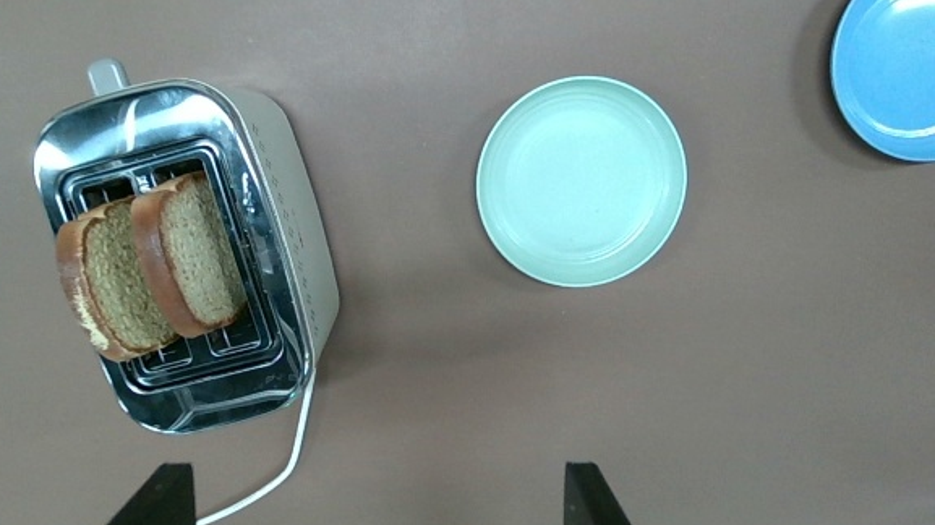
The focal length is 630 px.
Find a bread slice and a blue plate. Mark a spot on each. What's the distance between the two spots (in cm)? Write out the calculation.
Bread slice: pixel (183, 248), depth ≈ 40.8 cm
Blue plate: pixel (882, 54), depth ≈ 58.0 cm
Difference in the image plane ≈ 61.1 cm
Depth difference = 58.0 - 40.8 = 17.2 cm
Straight-line distance = sqrt(difference in the image plane^2 + depth difference^2) = sqrt(61.1^2 + 17.2^2) = 63.5 cm
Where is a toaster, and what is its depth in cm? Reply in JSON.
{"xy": [127, 141], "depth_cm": 41.8}
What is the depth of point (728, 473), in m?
0.670
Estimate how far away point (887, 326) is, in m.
0.640
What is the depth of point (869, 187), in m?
0.611
